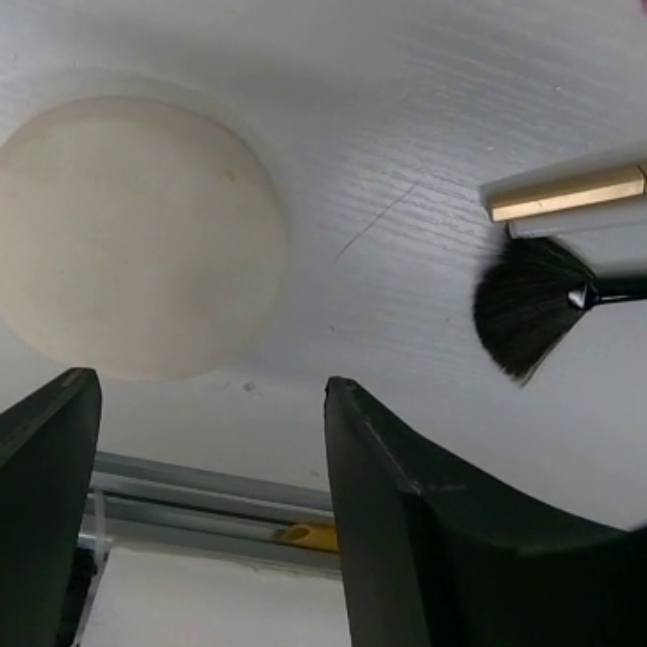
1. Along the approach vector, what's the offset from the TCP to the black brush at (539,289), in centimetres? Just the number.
5.7
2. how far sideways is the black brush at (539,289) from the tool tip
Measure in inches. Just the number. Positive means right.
3.8
